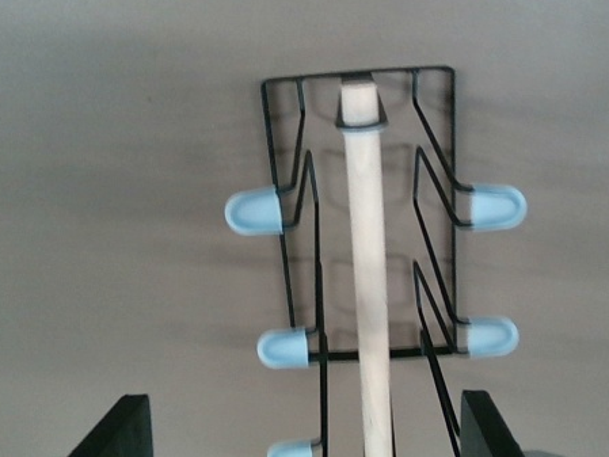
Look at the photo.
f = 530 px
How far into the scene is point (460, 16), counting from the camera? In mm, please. 332 mm
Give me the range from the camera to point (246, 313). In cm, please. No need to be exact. 43 cm
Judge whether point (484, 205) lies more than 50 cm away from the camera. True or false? False
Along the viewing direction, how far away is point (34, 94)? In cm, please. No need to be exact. 38 cm
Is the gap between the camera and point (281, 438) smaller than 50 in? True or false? True
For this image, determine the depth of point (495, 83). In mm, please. 346 mm
